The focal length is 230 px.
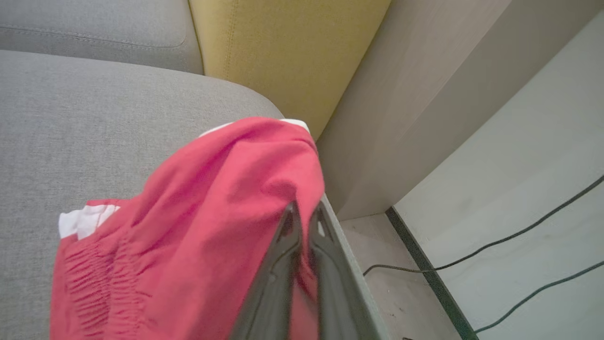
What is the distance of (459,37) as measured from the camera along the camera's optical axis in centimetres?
35.5

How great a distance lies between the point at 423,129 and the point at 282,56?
0.313m

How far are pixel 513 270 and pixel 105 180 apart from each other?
77.7cm

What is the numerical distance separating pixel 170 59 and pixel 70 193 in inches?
14.59

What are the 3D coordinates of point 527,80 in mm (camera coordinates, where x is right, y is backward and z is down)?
(479, -474, -232)

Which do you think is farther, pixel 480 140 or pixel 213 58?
pixel 480 140

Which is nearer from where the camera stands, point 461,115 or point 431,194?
point 461,115

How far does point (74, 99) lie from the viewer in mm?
222

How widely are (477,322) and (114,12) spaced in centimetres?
109.1

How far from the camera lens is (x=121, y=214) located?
0.128m

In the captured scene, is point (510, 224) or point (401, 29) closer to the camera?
point (401, 29)

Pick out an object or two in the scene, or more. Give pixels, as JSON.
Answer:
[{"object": "red garment", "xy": [203, 203]}]

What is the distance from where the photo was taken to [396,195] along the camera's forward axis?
29.29 inches

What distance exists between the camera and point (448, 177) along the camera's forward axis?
647 mm

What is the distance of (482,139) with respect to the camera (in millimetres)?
567

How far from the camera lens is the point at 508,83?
45.0 centimetres

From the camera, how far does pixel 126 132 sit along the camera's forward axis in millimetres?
220

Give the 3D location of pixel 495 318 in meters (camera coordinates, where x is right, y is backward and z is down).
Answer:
(0.498, -0.580, 0.334)
